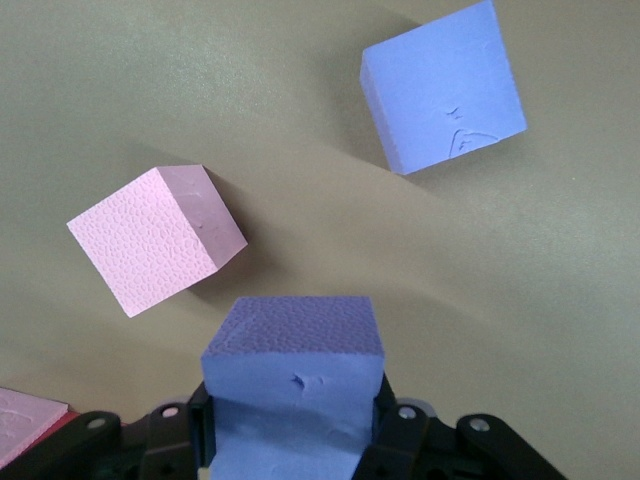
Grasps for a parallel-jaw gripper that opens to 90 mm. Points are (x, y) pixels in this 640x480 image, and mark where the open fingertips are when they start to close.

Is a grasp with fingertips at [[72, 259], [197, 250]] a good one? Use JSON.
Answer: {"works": false, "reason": "finger_hits_object"}

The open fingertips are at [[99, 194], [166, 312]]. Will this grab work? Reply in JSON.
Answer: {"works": true}

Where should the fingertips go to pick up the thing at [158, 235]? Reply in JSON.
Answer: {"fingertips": [[117, 179], [181, 307]]}

